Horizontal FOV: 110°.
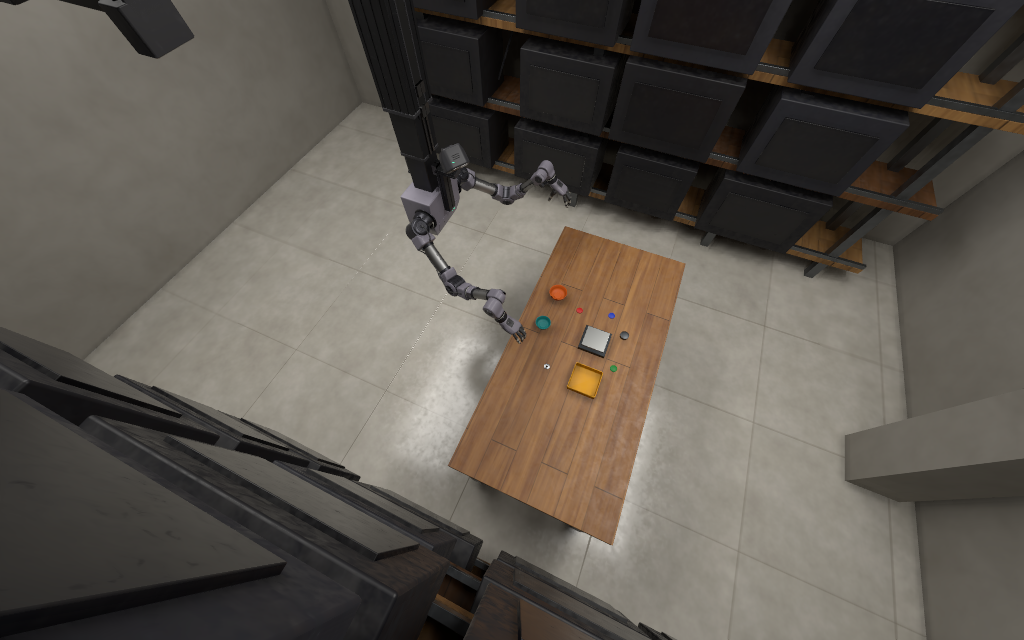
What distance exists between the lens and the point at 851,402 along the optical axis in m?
2.664

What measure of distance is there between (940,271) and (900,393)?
1004 mm

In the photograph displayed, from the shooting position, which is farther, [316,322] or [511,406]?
[316,322]

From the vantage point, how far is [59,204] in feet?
8.095

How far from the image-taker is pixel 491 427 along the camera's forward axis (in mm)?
1793

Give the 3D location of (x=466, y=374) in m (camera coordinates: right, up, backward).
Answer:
(-0.350, -0.419, -2.795)

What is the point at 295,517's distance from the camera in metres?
0.669

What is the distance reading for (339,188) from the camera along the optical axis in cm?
380.9

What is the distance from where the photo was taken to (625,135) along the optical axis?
2.733m

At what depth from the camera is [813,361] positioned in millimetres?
2822

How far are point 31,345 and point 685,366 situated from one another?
3.229 m

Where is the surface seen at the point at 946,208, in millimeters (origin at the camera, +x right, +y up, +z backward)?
(3517, 902, -2940)

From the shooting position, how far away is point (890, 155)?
282.4 cm

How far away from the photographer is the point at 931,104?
1996 millimetres

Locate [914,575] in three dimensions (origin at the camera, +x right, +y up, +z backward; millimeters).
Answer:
(2391, -1518, -2158)

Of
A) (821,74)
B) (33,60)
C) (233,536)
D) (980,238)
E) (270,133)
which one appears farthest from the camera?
(270,133)

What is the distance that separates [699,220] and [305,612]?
3435 mm

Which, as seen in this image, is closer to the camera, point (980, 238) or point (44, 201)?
point (44, 201)

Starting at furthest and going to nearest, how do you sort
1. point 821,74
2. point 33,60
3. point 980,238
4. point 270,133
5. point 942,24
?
point 270,133
point 980,238
point 33,60
point 821,74
point 942,24

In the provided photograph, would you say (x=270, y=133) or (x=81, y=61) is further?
(x=270, y=133)

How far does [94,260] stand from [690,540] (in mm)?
4646

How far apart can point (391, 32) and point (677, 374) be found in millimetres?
2672

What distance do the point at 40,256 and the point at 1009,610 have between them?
19.439ft
